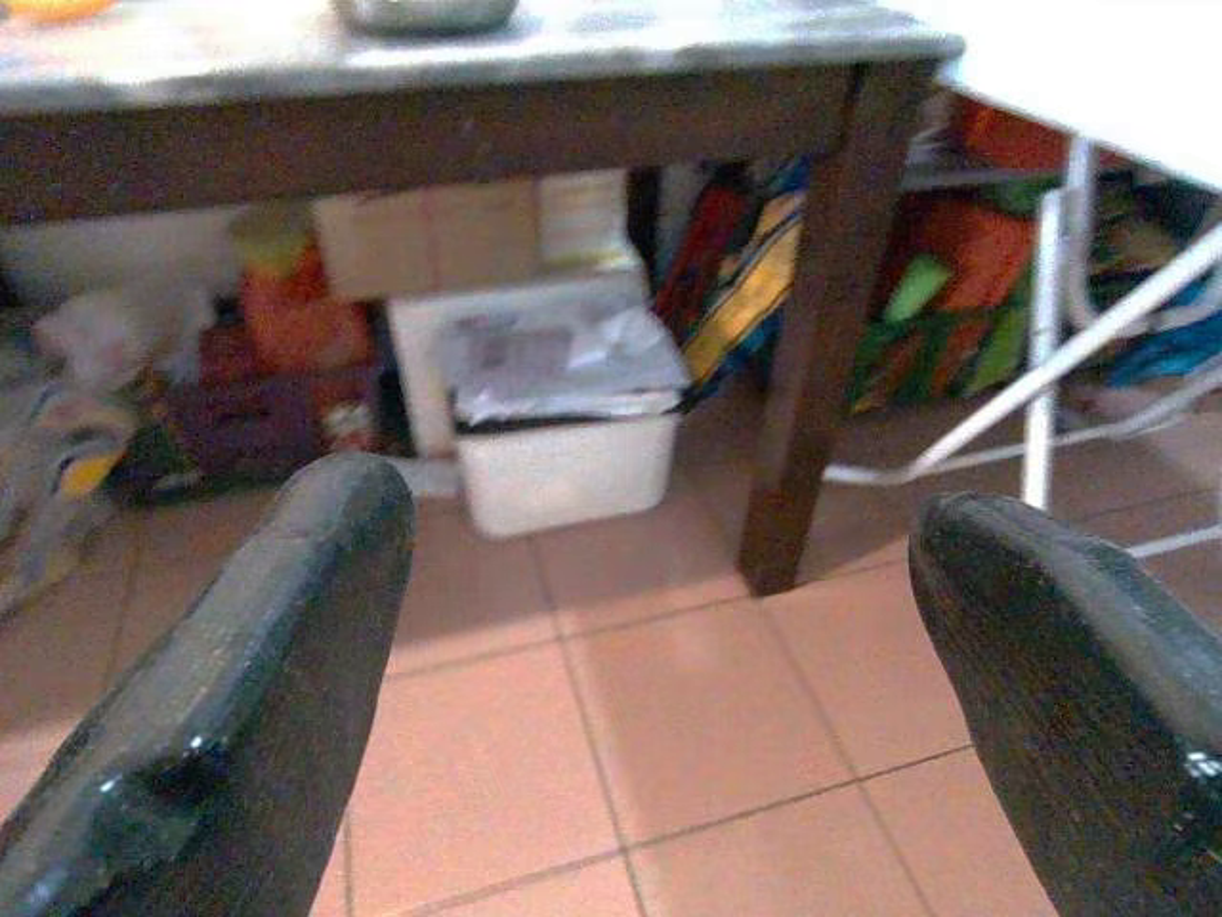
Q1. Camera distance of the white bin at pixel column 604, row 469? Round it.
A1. Approximately 106 centimeters

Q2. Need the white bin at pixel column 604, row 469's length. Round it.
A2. Approximately 28 centimeters

